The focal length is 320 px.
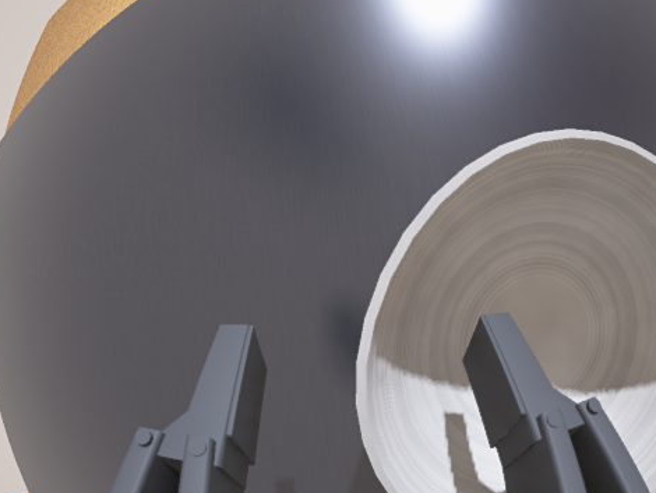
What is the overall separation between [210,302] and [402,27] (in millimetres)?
206

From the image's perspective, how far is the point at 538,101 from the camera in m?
0.134

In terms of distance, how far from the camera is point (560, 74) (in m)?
0.130

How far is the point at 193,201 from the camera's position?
0.189 meters

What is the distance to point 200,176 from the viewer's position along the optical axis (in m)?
0.189

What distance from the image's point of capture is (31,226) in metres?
0.275

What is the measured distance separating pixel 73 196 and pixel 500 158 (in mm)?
345

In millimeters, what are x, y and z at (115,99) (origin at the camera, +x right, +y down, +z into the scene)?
(-207, -143, 236)

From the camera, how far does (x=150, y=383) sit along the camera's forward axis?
18.9 centimetres

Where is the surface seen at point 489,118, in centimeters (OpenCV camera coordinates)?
(8.4, -6.8, 14.2)

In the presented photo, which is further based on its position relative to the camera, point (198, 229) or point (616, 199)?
point (198, 229)

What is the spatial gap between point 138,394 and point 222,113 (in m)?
0.213

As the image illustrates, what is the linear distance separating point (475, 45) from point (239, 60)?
157 mm

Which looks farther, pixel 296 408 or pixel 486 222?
pixel 296 408

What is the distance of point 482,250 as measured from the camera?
124mm

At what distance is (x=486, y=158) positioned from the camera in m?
0.082

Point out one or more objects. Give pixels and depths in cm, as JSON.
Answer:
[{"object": "bowl", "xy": [571, 292], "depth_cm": 11.9}]

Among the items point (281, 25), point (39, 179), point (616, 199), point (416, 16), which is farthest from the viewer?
point (39, 179)
